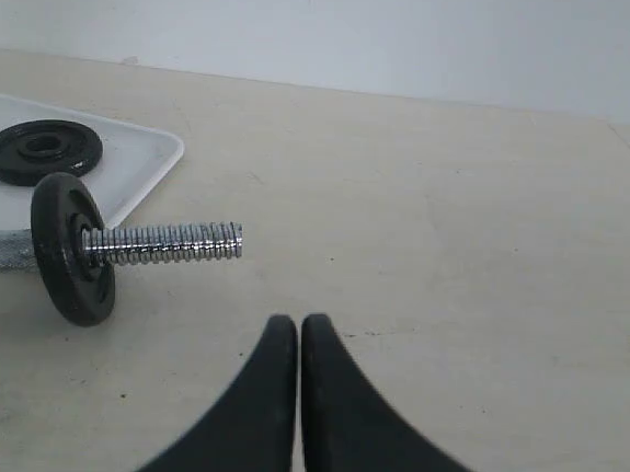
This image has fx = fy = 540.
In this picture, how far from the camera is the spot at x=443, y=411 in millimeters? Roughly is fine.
approximately 314 millimetres
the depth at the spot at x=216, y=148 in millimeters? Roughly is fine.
approximately 514 millimetres
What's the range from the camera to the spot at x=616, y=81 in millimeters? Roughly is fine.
approximately 627 millimetres
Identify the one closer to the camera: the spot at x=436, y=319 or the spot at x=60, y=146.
the spot at x=436, y=319
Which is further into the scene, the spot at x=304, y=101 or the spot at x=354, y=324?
the spot at x=304, y=101
